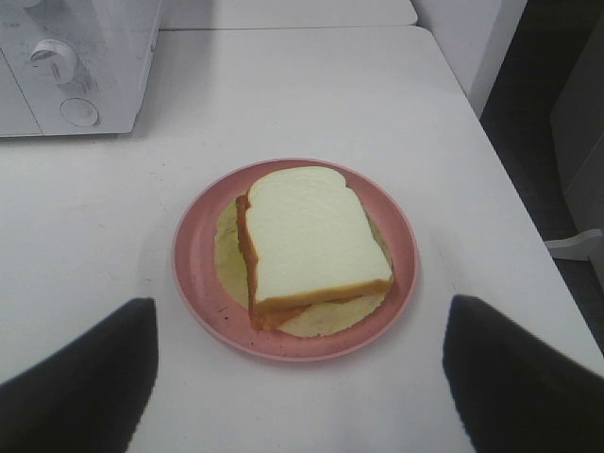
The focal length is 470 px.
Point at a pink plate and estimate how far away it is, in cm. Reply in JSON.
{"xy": [219, 313], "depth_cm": 38.0}
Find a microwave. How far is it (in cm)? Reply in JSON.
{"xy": [76, 57], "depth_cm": 43.5}
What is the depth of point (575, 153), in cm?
146.4
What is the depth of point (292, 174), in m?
0.422
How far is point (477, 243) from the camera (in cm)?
44.1
